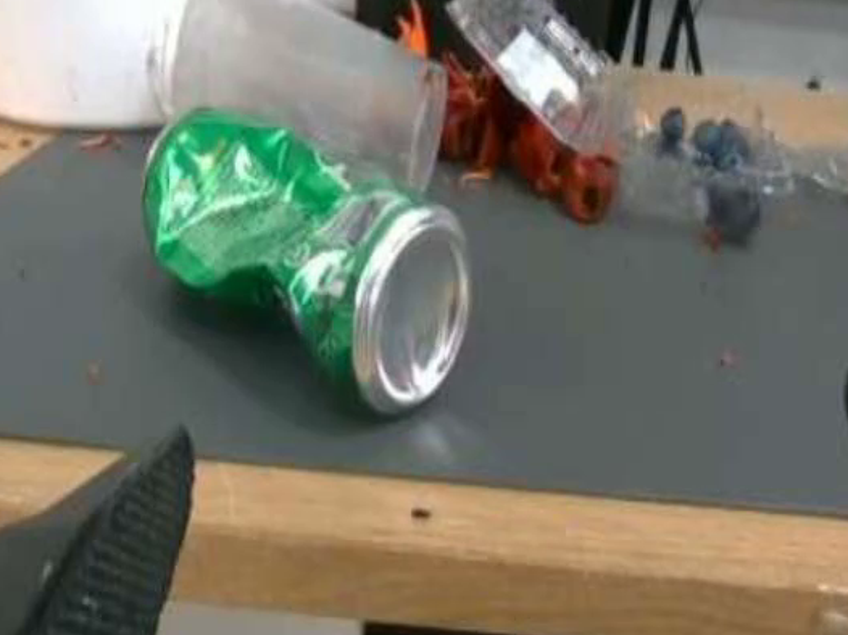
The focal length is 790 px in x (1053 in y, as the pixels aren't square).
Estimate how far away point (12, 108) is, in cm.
46.5
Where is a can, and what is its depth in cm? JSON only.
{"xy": [270, 236], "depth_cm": 29.0}
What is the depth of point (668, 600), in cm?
22.5
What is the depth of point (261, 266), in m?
0.27
